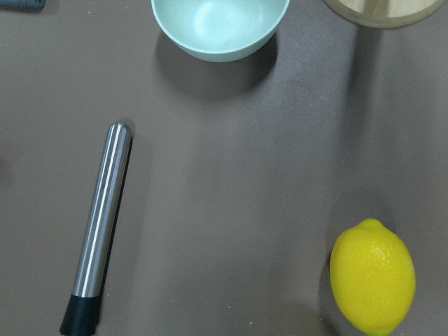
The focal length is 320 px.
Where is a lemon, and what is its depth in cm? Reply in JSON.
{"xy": [372, 274], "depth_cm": 24.4}
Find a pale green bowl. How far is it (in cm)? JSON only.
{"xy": [217, 31], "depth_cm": 35.7}
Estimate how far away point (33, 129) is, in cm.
36.4
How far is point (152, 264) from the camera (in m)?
0.323
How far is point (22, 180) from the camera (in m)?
0.354
